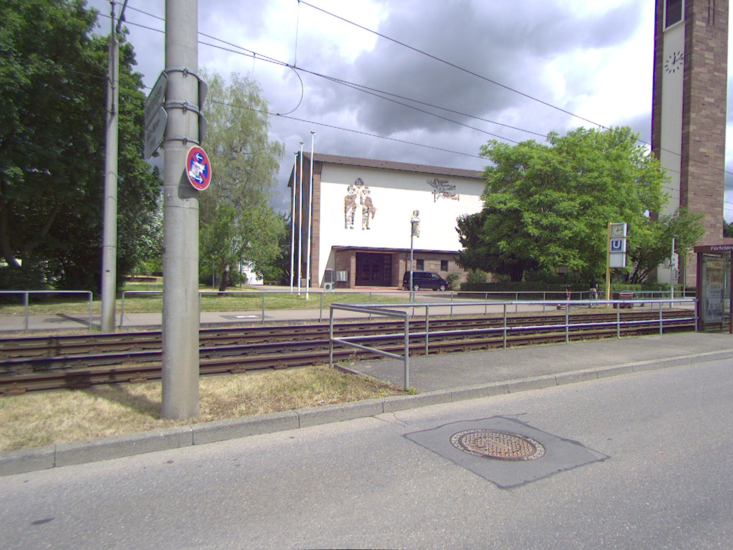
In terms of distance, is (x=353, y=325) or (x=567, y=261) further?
(x=567, y=261)

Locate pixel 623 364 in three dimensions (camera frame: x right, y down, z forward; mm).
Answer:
(4262, 1422, 7613)

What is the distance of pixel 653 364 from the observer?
8002mm

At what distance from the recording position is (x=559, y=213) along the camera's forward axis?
2680cm

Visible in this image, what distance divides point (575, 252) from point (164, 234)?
22087 millimetres

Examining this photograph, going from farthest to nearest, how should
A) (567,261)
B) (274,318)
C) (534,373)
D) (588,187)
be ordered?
1. (588,187)
2. (567,261)
3. (274,318)
4. (534,373)

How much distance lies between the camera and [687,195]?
46.6m

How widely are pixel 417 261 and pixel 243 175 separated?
80.9ft

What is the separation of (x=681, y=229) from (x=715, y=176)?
1891 cm

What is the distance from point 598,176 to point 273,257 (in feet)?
128

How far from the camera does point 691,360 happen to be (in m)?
8.56

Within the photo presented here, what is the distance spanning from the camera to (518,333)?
42.2ft

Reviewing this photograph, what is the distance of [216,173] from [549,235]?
2231 cm

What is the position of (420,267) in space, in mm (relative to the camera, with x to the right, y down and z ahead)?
(5929, -789, 50423)

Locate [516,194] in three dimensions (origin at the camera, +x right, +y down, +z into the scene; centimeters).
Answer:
(916, -475, 2798)

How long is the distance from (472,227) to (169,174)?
2122cm

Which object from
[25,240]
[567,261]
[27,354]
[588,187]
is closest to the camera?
[27,354]

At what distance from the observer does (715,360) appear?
28.2 ft

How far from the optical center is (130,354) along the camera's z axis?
795cm

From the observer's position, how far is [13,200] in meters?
17.9

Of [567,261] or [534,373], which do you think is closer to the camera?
[534,373]

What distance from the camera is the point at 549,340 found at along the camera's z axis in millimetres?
9821

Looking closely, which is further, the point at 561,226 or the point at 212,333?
the point at 561,226
